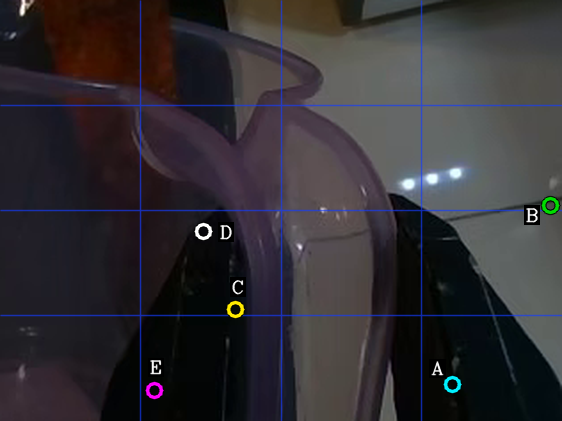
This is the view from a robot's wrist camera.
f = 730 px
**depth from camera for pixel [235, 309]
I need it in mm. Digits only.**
79

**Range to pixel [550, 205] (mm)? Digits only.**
762

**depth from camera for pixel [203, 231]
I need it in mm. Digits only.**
90

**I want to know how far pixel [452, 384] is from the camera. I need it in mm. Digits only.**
71

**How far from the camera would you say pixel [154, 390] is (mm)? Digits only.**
72

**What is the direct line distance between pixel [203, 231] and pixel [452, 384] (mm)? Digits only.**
35

